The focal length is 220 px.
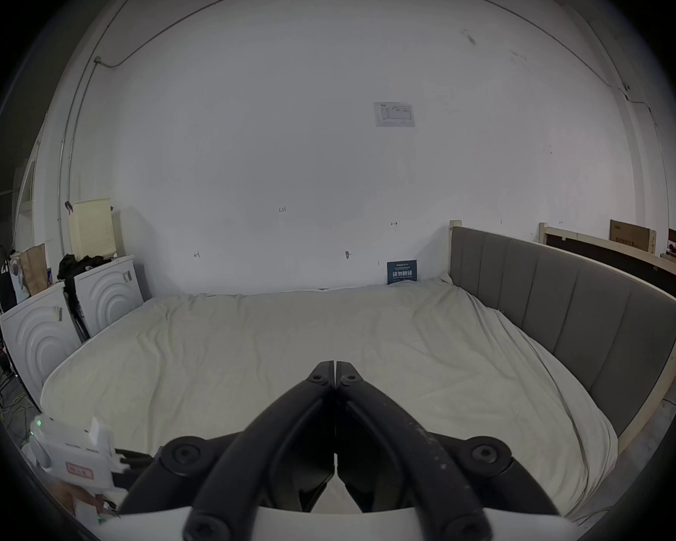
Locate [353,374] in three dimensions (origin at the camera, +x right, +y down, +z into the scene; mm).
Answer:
(7, 48, 93)

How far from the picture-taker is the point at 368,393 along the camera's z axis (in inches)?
2.94

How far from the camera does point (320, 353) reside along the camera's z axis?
0.626 meters

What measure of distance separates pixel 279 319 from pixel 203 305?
0.523m

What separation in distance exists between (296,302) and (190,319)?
540 millimetres

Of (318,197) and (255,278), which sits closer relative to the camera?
(318,197)

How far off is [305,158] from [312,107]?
318mm

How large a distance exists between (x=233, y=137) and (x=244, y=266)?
0.799 meters

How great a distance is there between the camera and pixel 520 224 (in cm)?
110.0

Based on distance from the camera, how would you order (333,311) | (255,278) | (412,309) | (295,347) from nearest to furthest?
1. (295,347)
2. (412,309)
3. (333,311)
4. (255,278)

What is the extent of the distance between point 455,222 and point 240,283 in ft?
4.329

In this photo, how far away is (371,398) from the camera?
0.237ft

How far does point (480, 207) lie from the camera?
1.096 metres

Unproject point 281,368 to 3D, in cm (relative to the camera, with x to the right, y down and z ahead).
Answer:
(-16.3, 28.0, 56.4)

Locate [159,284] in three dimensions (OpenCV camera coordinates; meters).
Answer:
(-1.388, 0.111, 1.299)

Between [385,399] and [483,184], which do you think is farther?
[483,184]

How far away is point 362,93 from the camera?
0.950 metres

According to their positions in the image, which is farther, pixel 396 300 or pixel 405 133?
pixel 405 133

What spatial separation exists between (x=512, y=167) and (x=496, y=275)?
0.968 metres

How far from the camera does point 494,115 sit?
91.7 centimetres

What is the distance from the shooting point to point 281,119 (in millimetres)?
1006

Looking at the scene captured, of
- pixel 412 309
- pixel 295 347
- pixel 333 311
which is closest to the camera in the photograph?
pixel 295 347

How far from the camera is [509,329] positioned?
517mm
